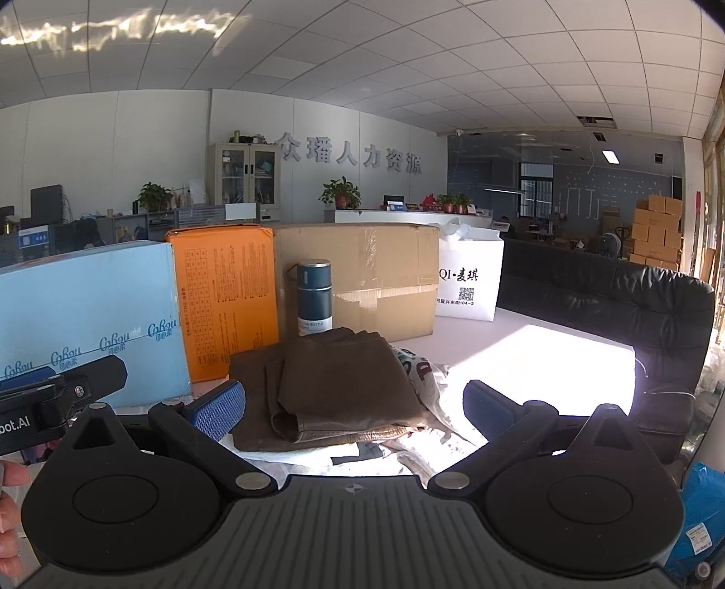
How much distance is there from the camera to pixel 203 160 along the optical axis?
359.0 centimetres

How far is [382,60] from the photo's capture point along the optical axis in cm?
282.8

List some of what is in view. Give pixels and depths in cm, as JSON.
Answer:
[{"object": "dark blue bottle", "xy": [314, 297], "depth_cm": 61.8}, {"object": "cardboard box", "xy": [363, 281], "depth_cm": 74.6}, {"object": "crumpled printed plastic bag", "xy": [426, 376], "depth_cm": 49.7}, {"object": "orange box", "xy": [227, 299], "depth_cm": 60.4}, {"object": "blue box", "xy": [86, 317], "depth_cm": 38.5}, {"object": "white bag", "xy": [469, 283], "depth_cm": 92.8}]

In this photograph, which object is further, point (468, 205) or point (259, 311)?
point (468, 205)

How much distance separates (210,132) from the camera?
3.505 meters

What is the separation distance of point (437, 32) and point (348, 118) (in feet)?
8.666

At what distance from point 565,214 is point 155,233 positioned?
22.251ft

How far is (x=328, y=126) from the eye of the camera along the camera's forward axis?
443.9cm

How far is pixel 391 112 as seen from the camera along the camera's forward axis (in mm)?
4662

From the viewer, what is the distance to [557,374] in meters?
0.645

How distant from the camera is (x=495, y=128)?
4.855 m

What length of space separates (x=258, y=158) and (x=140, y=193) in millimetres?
1486

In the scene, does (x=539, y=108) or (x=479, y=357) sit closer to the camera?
(x=479, y=357)

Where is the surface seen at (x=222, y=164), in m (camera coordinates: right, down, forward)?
(-1.475, -1.566, 3.452)

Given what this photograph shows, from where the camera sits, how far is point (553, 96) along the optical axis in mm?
2941

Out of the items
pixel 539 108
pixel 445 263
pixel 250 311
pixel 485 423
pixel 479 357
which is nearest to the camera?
pixel 485 423

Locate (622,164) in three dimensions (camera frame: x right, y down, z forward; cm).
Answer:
(511.6, -259.4, 445.1)

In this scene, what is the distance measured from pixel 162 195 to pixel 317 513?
12.964ft
